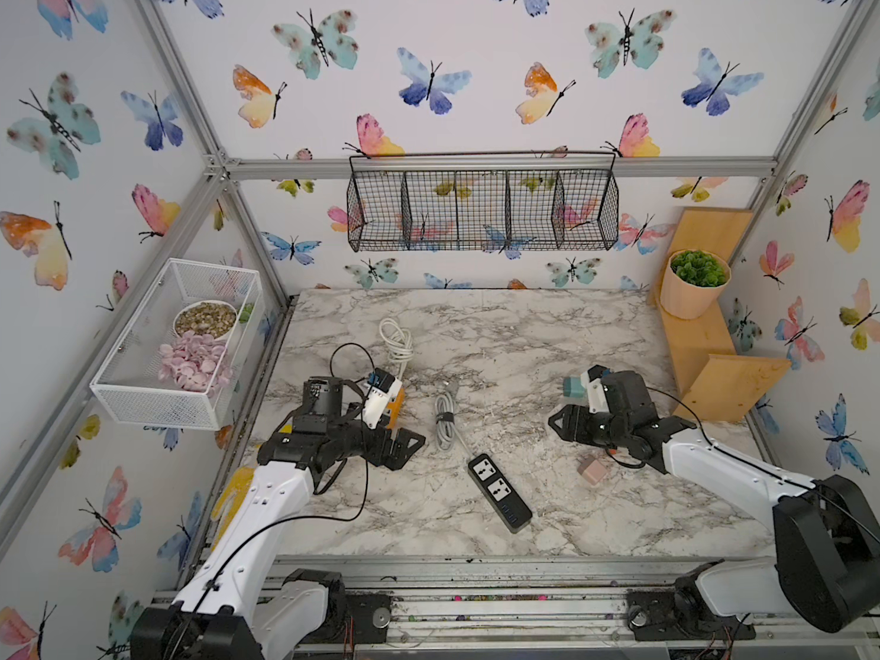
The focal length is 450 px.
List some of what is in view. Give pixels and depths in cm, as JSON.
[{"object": "pink plug adapter", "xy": [594, 473], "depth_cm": 89.9}, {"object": "black power strip", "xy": [500, 495], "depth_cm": 86.0}, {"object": "pink flower pile", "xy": [196, 364], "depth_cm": 63.0}, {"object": "grey coiled power cable", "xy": [447, 432], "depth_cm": 94.5}, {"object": "bowl of brown pebbles", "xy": [218, 320], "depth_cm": 71.2}, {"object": "wooden corner shelf", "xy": [708, 378], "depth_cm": 87.0}]
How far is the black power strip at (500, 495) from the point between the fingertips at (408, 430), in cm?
22.3
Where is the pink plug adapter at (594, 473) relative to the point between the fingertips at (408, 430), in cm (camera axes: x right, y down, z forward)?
36.1, 10.4, 8.9
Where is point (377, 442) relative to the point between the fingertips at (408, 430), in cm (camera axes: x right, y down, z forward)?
-3.7, -0.1, -9.9
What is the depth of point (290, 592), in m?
0.609
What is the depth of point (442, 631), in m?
0.743
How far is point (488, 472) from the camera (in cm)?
89.2
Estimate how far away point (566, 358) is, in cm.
110.6
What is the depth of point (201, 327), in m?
0.706
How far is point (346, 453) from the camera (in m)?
0.680
